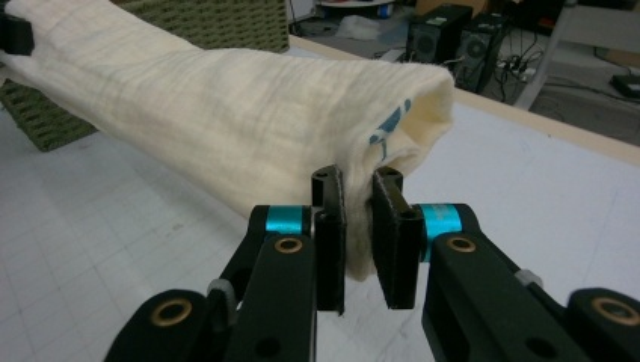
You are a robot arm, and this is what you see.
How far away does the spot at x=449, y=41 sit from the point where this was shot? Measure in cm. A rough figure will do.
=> 157 centimeters.
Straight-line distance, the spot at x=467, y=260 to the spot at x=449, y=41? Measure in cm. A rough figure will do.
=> Approximately 176 centimeters.
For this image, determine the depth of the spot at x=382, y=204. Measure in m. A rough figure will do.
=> Somewhere near 0.09 meters.
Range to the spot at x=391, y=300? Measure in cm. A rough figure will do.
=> The spot at x=391, y=300 sits about 8 centimeters away.
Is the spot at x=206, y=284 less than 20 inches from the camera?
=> yes
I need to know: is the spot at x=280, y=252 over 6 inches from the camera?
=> no
